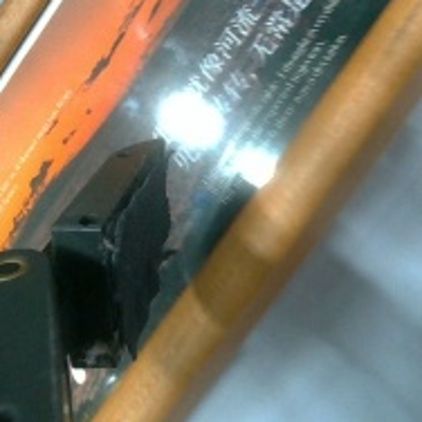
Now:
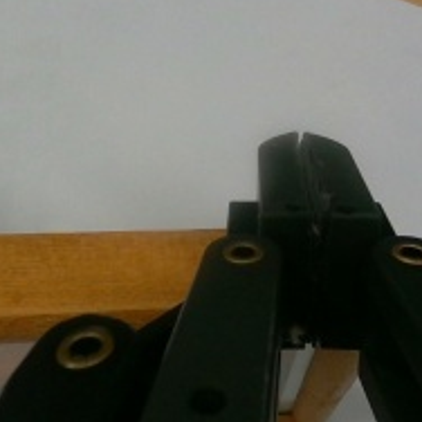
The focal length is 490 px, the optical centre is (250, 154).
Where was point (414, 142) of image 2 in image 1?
out of view
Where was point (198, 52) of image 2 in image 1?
out of view
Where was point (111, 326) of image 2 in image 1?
on the gripper
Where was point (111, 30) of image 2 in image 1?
out of view
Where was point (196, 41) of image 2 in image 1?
out of view
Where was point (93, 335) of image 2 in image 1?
on the gripper
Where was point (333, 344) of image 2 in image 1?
on the gripper
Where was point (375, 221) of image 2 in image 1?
on the gripper
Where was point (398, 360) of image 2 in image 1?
on the gripper
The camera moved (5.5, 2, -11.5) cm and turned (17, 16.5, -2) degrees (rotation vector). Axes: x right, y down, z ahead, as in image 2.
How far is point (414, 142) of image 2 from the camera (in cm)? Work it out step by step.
In image 1: out of view, so can't triangulate
Estimated depth ~ 29.5 cm
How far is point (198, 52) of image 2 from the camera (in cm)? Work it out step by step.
In image 1: out of view, so can't triangulate
Estimated depth ~ 34.5 cm
